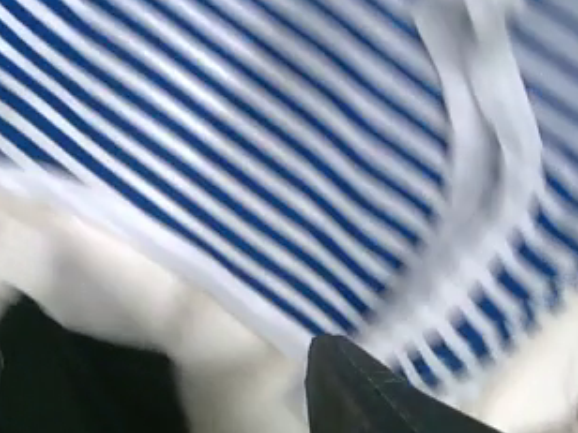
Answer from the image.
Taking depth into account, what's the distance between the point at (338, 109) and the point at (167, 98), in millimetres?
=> roughly 54 mm
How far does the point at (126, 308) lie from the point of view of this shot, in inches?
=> roughly 10 in
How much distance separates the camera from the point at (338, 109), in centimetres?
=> roughly 23 cm
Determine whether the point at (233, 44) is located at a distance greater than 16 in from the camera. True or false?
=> false
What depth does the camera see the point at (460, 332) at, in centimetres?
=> roughly 25 cm
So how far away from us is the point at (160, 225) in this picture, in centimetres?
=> roughly 25 cm
